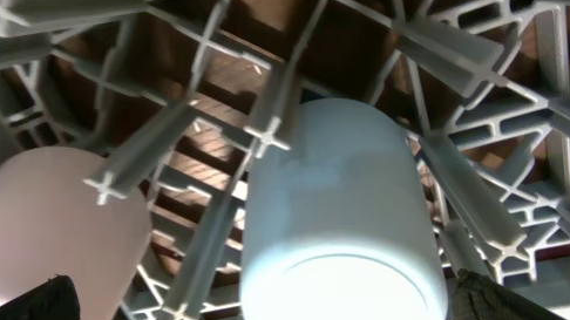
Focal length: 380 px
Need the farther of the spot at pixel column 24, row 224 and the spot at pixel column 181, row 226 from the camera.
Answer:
The spot at pixel column 181, row 226
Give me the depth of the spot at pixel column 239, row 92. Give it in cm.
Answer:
19.1 cm
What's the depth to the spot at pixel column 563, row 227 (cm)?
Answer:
18.5 cm
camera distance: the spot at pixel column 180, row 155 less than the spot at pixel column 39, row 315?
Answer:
No
